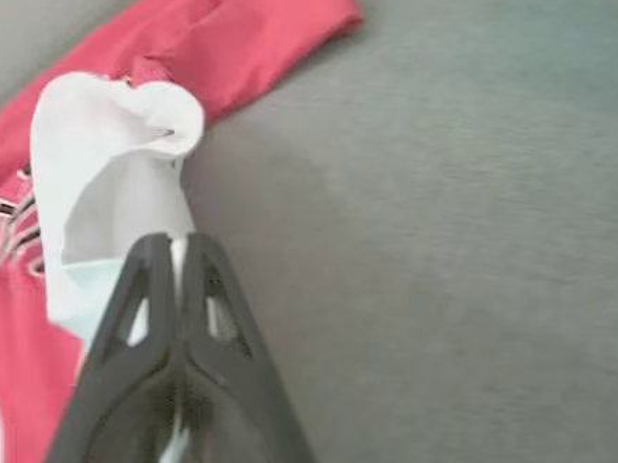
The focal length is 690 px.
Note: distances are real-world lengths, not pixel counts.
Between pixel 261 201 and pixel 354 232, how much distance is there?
0.148ft

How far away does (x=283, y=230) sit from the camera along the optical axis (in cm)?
28.0

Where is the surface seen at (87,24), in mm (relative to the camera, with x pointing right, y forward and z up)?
(-226, 678, 215)

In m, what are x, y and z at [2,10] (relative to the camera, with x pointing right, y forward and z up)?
(-0.337, 0.707, 0.246)

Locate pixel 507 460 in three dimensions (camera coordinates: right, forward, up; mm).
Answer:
(53, 205, -63)

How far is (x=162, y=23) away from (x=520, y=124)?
218mm

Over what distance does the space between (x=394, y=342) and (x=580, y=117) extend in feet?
0.440

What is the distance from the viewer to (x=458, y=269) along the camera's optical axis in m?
0.254

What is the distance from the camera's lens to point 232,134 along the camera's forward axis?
335 millimetres

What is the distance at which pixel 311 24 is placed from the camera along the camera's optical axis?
373mm

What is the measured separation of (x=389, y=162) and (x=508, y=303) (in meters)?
0.084

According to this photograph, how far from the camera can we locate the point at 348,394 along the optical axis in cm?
22.4

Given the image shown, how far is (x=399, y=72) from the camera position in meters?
0.346

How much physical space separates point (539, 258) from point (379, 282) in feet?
0.177

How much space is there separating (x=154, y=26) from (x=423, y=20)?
15.5cm

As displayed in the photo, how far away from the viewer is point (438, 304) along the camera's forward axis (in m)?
0.244

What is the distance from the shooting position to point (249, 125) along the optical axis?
1.106 feet

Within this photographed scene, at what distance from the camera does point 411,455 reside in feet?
0.682
